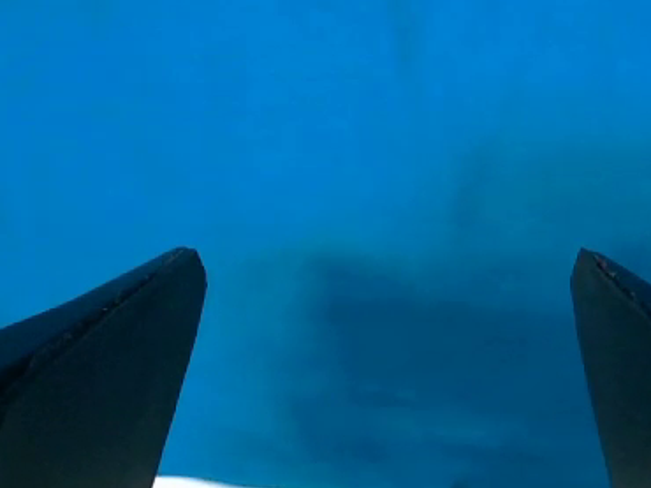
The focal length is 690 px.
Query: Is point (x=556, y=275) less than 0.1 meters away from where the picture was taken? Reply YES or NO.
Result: NO
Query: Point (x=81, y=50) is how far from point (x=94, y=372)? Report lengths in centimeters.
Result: 13.0 centimeters
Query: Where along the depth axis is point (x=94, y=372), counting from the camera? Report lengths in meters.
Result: 0.107 meters
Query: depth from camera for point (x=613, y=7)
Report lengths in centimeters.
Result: 16.0 centimeters
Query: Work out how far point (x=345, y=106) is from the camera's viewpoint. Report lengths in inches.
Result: 7.4 inches
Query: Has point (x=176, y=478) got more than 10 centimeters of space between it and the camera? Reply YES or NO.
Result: YES
